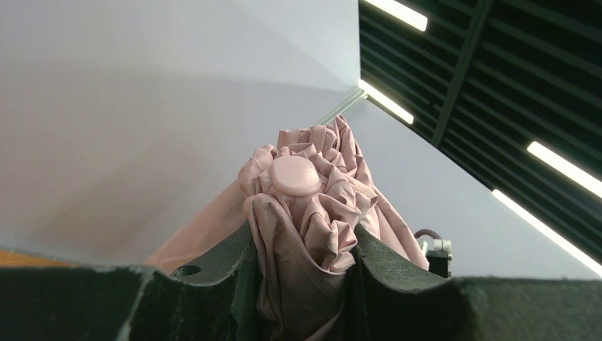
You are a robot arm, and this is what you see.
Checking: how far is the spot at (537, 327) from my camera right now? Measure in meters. Approximately 0.03 meters.
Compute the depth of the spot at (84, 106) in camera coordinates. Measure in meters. Approximately 0.51 meters.
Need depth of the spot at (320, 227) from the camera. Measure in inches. Approximately 4 inches.
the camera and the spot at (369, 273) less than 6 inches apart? Yes.
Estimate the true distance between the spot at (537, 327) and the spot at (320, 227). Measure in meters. Approximately 0.07 meters.
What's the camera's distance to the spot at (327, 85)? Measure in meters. Approximately 0.95 meters.
